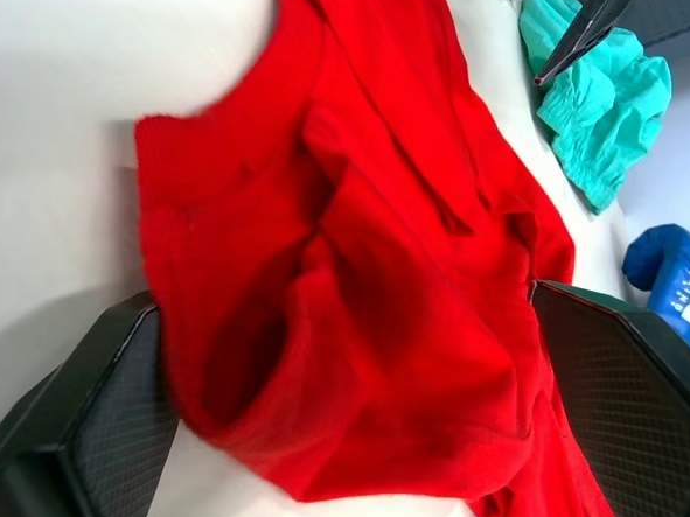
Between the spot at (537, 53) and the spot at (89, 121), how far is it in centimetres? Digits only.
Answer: 40.8
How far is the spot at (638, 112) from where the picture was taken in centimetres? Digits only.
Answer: 42.9
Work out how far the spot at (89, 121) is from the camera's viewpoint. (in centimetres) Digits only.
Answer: 9.0
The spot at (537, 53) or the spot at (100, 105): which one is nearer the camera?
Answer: spot at (100, 105)
